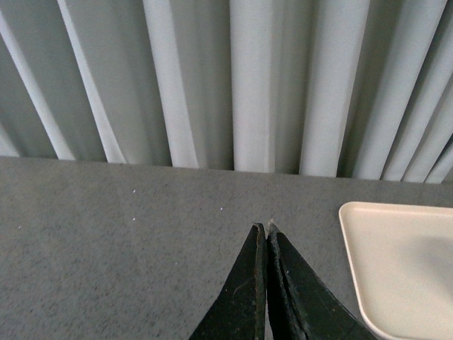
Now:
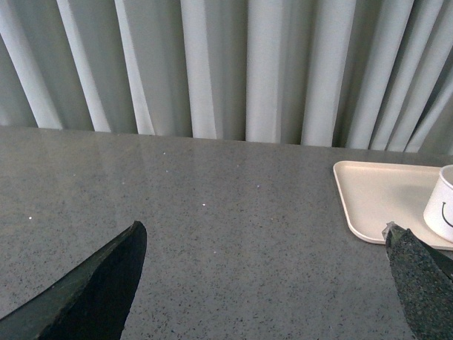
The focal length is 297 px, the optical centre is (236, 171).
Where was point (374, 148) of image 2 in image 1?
[387, 178]
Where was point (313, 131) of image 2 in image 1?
[315, 159]
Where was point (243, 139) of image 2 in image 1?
[231, 169]
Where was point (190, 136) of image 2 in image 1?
[168, 165]
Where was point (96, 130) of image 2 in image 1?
[60, 158]
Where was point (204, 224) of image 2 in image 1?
[170, 309]
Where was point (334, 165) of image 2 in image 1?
[341, 207]
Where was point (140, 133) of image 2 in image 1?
[109, 161]
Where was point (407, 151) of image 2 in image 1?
[428, 181]
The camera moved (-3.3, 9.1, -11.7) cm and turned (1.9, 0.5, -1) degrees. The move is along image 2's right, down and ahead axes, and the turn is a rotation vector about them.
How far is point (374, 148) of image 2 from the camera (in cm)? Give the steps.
Match in image 1: (387, 178)
Lens distortion: small
Without the rotation = (387, 178) rotated by (-1.9, -0.5, 1) degrees = (384, 190)
Disparity in y = 190 − 148 = 42 px
Pixels from centre = 190 − 171 = 19 px
Depth = (focal length × move down − pixels from centre × move ahead) / disparity = (297 × 9.1 − 19 × (-11.7)) / 42 = (2702.7 − (-222.3)) / 42 = 2925 / 42 = 69.6 cm
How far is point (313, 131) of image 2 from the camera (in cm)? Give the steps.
Match in image 1: (315, 159)
Lens distortion: small
Without the rotation = (315, 159) rotated by (-1.9, -0.5, 1) degrees = (312, 170)
Disparity in y = 170 − 131 = 39 px
Pixels from centre = 170 − 171 = -1 px
Depth = (focal length × move down − pixels from centre × move ahead) / disparity = (297 × 9.1 − (-1) × (-11.7)) / 39 = (2702.7 − 11.7) / 39 = 2691 / 39 = 69.0 cm
